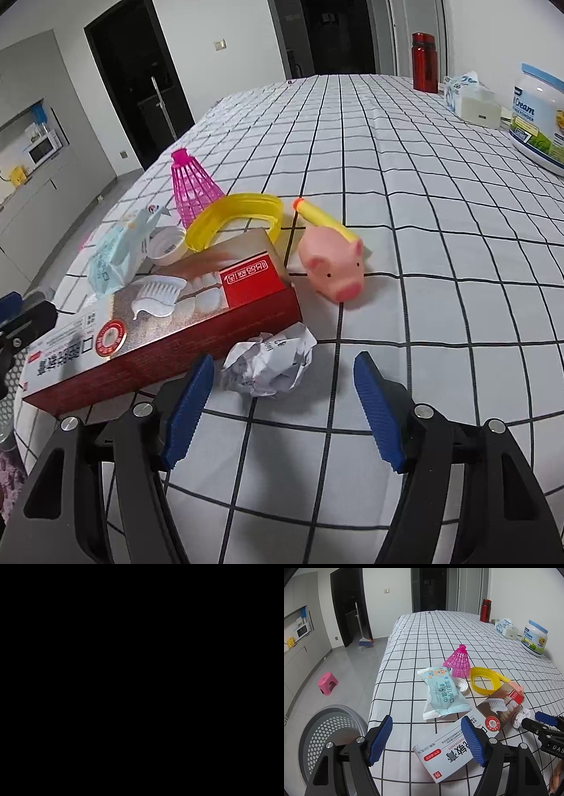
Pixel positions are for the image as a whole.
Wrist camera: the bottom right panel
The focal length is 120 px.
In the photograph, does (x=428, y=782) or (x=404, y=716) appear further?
(x=404, y=716)

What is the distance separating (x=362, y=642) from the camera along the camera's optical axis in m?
1.94

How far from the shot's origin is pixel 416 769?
0.406 ft

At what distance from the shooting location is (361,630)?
6.002 ft

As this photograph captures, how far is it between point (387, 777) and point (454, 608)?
3407 millimetres

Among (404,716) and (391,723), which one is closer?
(391,723)

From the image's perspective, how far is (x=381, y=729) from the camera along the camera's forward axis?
0.09 m

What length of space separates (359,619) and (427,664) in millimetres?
2115

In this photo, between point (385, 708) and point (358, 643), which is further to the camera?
point (358, 643)

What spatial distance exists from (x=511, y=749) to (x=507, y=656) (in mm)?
394

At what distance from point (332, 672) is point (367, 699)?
116.3 cm

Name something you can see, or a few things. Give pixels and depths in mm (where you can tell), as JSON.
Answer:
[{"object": "pink shuttlecock", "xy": [458, 663], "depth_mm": 237}, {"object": "wet-wipe packet", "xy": [442, 692], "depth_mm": 178}, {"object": "white cap", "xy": [459, 686]}, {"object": "grey perforated bin", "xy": [330, 739]}, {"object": "yellow ring", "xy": [484, 680]}]

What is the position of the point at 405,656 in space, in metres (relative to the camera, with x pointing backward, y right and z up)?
(-0.326, -0.053, 0.074)

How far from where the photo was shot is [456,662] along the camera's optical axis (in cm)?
23.7

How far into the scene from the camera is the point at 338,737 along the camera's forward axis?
0.27 meters

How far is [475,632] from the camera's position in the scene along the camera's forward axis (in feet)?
1.57

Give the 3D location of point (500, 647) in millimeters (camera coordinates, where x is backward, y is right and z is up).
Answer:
(-384, 309, 145)

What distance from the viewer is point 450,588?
2378 millimetres
